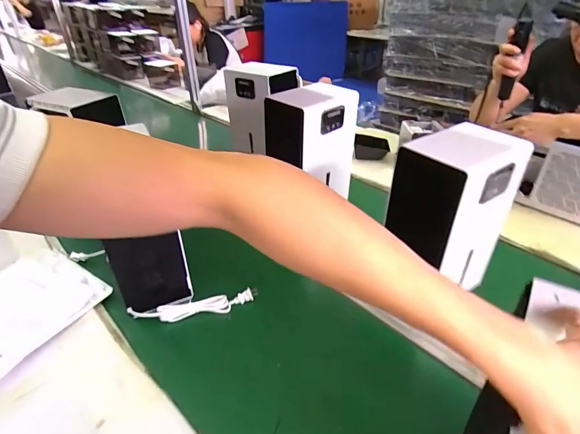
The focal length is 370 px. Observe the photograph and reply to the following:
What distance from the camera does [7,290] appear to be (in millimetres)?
752

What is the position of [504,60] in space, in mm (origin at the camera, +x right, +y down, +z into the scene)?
(563, -411, 958)

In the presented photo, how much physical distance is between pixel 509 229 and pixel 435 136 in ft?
1.977

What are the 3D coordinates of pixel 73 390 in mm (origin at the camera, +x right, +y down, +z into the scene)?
(-376, 301, 634)

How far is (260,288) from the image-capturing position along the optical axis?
86.6 centimetres

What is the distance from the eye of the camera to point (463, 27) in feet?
7.965

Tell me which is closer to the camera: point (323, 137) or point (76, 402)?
point (76, 402)

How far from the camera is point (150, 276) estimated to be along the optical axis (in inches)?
29.01

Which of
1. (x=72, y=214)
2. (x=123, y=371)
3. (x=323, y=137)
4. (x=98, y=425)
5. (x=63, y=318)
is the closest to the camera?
(x=72, y=214)

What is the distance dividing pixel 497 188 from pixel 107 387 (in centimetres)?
76.9

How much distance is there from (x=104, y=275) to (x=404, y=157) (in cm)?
77.5

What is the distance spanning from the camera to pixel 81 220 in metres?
0.241

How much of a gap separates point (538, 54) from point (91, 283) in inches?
55.61

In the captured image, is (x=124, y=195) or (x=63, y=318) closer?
(x=124, y=195)

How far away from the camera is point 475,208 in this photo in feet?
2.086

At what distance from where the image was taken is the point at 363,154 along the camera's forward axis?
1343 mm

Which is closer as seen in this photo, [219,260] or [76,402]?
[76,402]

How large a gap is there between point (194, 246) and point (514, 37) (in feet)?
3.256

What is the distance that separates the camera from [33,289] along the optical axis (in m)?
0.766

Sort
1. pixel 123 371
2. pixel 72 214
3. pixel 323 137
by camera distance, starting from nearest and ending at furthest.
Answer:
1. pixel 72 214
2. pixel 123 371
3. pixel 323 137

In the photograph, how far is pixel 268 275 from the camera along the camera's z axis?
0.863 meters

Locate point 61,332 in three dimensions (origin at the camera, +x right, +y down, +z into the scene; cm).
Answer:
(-45.6, 23.1, 72.7)

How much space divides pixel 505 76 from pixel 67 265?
1222mm
